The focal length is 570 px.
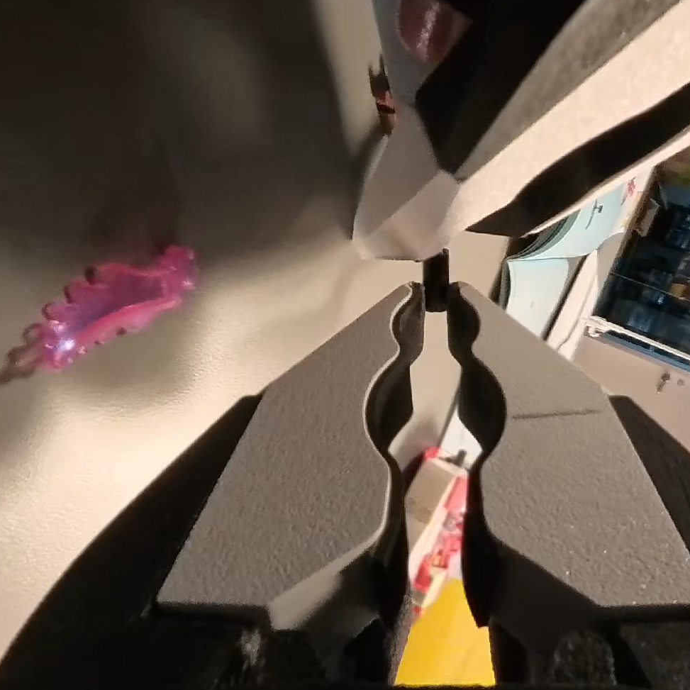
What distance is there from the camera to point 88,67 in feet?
0.263

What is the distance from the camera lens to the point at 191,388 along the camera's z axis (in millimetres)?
123

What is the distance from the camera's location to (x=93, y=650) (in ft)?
0.217

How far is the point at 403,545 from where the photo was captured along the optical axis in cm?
8.1

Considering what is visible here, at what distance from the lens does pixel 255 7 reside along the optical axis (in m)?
0.096

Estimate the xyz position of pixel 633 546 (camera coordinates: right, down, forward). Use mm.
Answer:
(36, 25, 66)

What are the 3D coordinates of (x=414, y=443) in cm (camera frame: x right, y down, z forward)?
(3.4, 4.5, 25.6)

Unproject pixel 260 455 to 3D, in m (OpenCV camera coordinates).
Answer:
(-0.011, 0.016, 0.088)

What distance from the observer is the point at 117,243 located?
0.095 metres

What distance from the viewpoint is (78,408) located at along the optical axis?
0.337 ft

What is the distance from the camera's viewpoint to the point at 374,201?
4.55 inches

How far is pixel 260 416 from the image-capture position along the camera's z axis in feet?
0.313

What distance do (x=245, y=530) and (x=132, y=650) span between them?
0.056 feet
